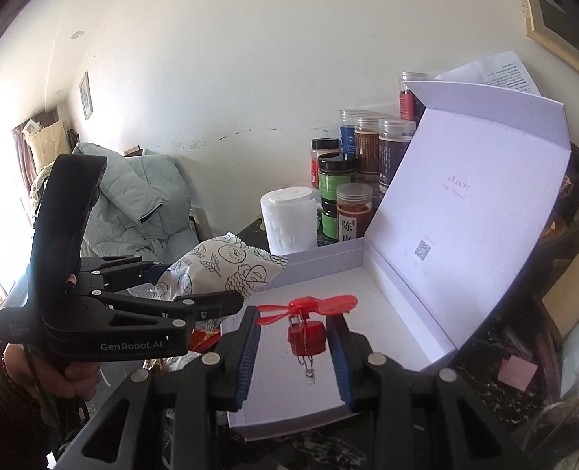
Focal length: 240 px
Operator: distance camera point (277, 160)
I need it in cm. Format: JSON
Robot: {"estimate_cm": 62.6}
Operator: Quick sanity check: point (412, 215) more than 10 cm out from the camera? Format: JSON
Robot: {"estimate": true}
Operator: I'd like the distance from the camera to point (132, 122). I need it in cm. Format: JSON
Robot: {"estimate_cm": 95.5}
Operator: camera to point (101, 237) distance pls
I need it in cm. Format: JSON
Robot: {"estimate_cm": 60.0}
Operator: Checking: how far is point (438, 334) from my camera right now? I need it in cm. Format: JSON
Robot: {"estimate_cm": 20.3}
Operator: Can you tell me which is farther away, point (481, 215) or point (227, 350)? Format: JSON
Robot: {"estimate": "point (481, 215)"}
